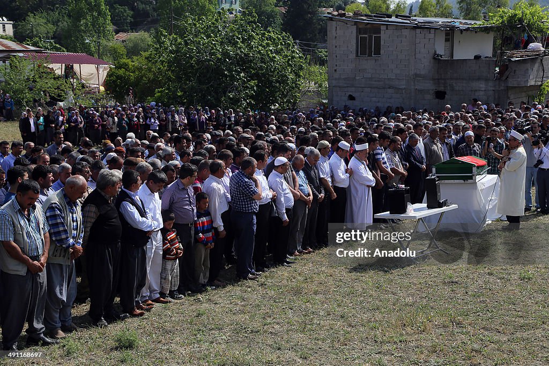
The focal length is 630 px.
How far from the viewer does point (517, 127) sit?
49.2ft

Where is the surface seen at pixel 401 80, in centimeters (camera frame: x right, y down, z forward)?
(557, -450, 2745)

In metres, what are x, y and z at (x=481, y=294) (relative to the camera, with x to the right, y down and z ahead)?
(2.44, 1.32, 7.42)

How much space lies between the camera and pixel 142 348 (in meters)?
5.99

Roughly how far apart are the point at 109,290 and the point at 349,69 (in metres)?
23.8

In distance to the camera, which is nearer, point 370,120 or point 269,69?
point 370,120

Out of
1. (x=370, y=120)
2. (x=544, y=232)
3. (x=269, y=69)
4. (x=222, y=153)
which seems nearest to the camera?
(x=222, y=153)

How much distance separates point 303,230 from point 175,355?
3.94 meters

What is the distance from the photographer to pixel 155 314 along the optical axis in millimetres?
6945

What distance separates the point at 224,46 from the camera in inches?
1028

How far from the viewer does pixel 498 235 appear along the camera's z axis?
10180mm

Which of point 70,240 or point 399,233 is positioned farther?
point 399,233

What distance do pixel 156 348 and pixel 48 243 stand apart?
1432mm

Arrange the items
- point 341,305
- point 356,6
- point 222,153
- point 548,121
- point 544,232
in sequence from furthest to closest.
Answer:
point 356,6 → point 548,121 → point 544,232 → point 222,153 → point 341,305

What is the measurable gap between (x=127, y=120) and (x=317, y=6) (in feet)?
157

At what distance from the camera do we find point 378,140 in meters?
11.0

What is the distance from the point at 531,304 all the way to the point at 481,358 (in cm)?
171

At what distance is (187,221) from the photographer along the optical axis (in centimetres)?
741

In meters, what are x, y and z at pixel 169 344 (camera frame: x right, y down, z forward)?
(-1.02, 1.58, 6.12)

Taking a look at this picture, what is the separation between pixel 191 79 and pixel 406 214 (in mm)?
19181

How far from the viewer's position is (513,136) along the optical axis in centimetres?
1065

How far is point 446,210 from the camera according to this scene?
9.10 m

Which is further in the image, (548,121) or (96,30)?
(96,30)
